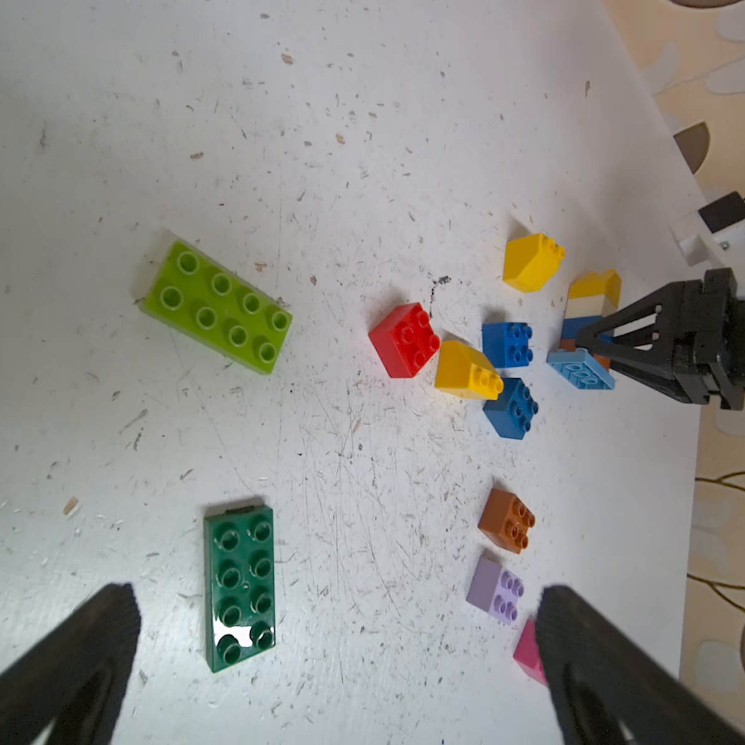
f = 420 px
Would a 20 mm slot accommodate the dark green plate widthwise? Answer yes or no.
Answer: no
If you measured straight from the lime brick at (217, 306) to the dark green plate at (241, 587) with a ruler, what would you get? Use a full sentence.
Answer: The dark green plate lies at a distance from the lime brick of about 122 mm.
